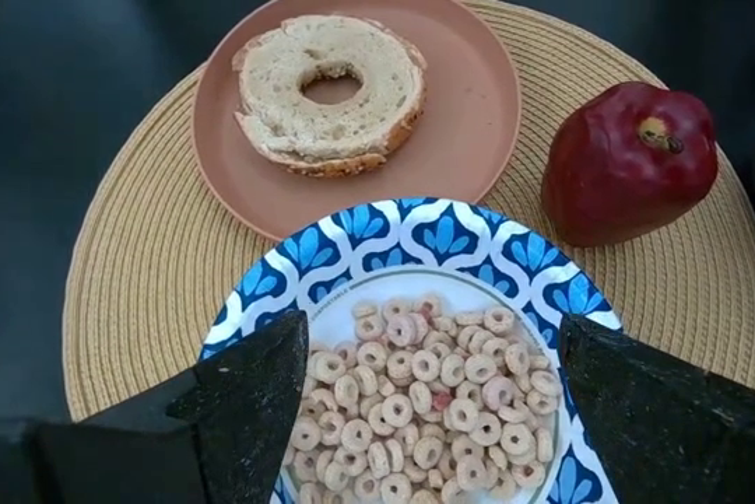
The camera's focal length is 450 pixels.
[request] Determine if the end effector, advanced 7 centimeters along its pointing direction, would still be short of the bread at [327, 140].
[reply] yes
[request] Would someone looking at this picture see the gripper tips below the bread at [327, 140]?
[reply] yes
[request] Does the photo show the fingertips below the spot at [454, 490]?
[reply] no
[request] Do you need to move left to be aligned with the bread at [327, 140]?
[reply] yes
